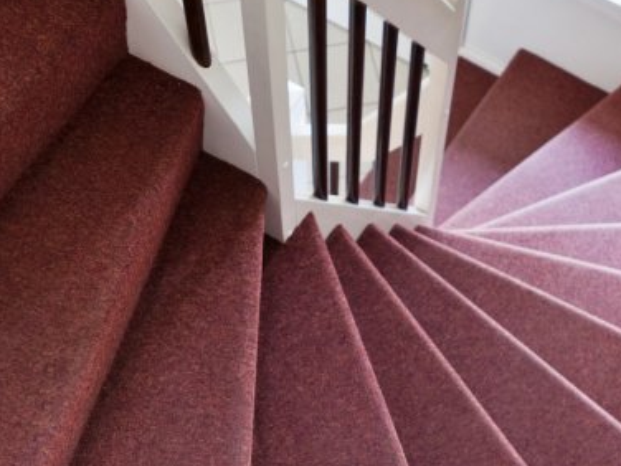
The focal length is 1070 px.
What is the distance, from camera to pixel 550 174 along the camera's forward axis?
397 cm

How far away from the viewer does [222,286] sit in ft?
6.65

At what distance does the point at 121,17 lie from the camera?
6.29ft

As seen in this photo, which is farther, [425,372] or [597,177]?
[597,177]

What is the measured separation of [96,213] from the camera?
1.85 metres

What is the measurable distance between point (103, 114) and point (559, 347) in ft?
4.14

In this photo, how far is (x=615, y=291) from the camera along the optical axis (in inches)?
113

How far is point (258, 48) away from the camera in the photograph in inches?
74.2

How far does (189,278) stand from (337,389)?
1.16 feet

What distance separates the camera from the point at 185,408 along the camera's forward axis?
1849mm

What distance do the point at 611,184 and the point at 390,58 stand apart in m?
1.63

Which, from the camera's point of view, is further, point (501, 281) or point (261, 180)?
point (501, 281)

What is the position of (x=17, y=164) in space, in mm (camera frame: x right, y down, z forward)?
(-497, -116, 1817)

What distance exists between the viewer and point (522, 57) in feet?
14.4

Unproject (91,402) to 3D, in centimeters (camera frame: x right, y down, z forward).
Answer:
(-36, 28, 177)

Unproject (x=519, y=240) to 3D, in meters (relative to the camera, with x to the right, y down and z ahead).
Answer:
(0.63, 0.02, 3.25)

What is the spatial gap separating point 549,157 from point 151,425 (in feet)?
8.36

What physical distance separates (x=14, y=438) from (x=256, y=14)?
31.1 inches

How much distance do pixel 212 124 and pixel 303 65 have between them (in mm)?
2712

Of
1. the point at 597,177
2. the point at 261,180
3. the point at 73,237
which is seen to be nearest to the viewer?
the point at 73,237

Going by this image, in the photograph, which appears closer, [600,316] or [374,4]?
[374,4]

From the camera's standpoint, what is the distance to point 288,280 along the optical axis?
2273 mm

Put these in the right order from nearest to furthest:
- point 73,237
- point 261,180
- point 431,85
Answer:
point 73,237 < point 261,180 < point 431,85
